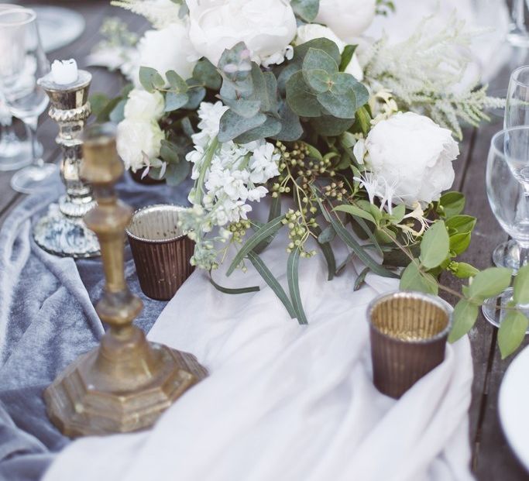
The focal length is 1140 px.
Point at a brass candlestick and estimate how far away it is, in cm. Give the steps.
Location: (123, 349)
Edge pixels: (107, 124), (121, 431)
Apparent size = sqrt((121 - 107)^2 + (431 - 124)^2) = 307 px
Real size ≈ 22.3 cm
Distance = focal length * real size / apparent size = 1140 * 22.3 / 307 = 82.8 cm
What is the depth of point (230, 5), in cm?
96.7
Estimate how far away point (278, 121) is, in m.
0.97
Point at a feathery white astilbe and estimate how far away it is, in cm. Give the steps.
Location: (430, 74)
Edge pixels: (376, 42), (496, 107)
Apparent size = sqrt((496 - 376)^2 + (107 - 42)^2) = 136 px
Real size ≈ 13.5 cm
Distance = focal length * real size / apparent size = 1140 * 13.5 / 136 = 113.2 cm
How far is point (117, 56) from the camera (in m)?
1.43
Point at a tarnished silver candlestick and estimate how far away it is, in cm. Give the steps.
Location: (78, 193)
Edge pixels: (69, 256), (80, 70)
Apparent size = sqrt((80 - 69)^2 + (256 - 70)^2) = 186 px
Real size ≈ 17.4 cm
Distance = focal length * real size / apparent size = 1140 * 17.4 / 186 = 106.6 cm
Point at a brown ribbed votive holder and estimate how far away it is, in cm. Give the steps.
Location: (406, 338)
Edge pixels: (389, 395), (420, 293)
Apparent size = sqrt((420 - 389)^2 + (395 - 293)^2) = 107 px
Real size ≈ 8.0 cm
Distance = focal length * real size / apparent size = 1140 * 8.0 / 107 = 85.2 cm
